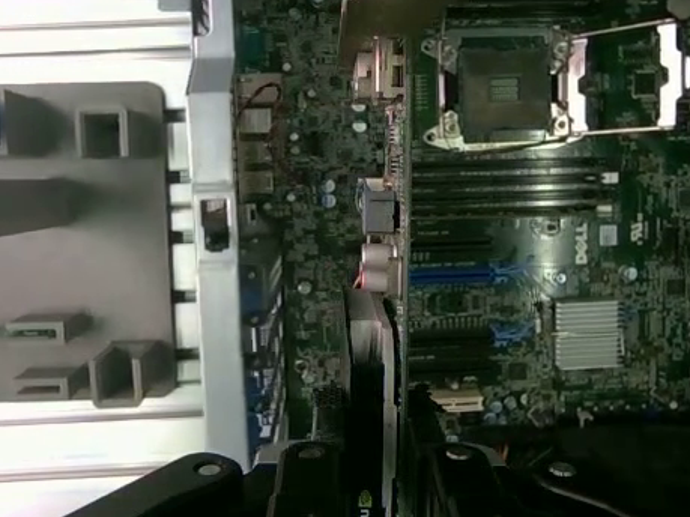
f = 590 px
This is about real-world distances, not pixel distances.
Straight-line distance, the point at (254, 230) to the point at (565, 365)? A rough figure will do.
218 mm
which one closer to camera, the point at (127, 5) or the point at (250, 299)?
The point at (250, 299)
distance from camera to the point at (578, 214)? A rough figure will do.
377 mm
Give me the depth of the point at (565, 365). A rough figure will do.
387 mm
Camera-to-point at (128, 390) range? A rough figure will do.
376 mm
